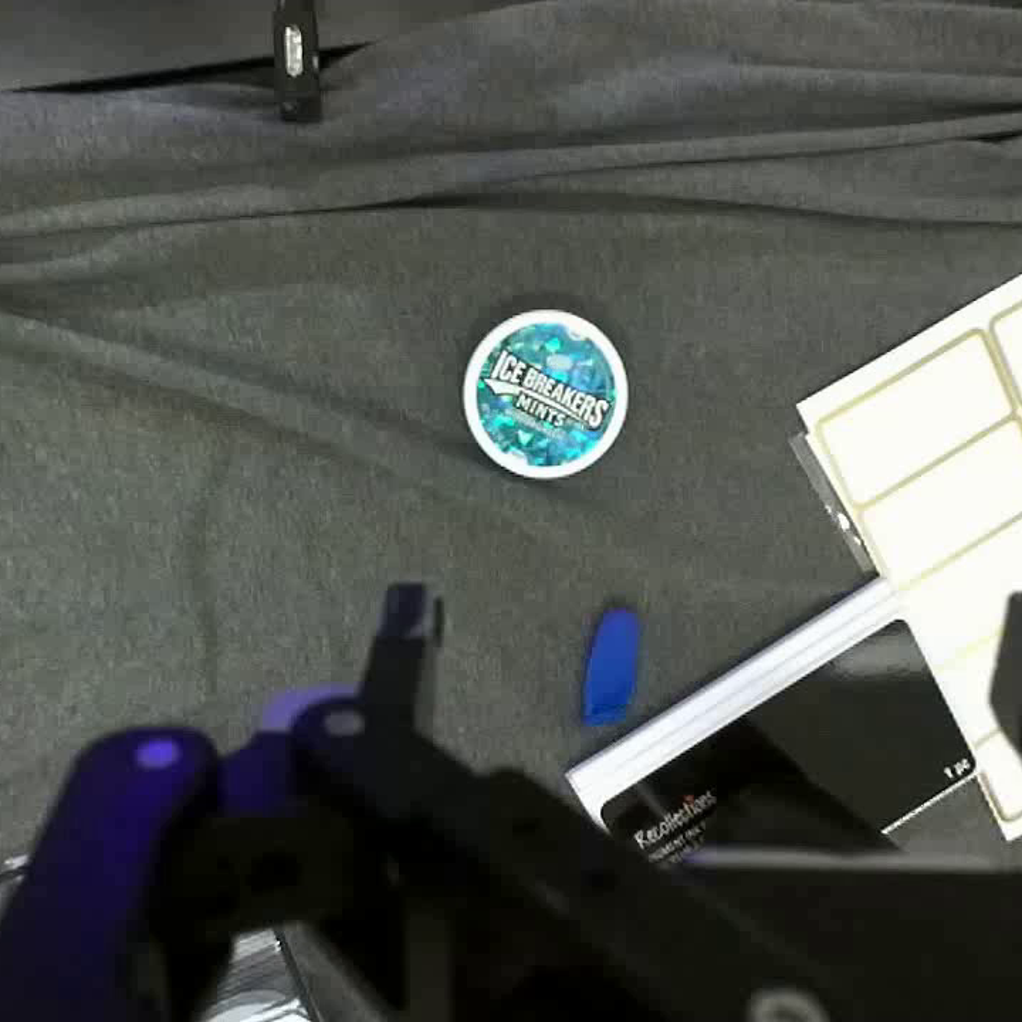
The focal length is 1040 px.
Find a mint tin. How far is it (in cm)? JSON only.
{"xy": [545, 395], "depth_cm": 47.7}
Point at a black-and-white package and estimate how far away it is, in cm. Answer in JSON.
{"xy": [806, 737], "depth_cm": 52.6}
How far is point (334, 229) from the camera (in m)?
0.464
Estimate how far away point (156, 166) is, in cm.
44.5
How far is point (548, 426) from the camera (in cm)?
48.0
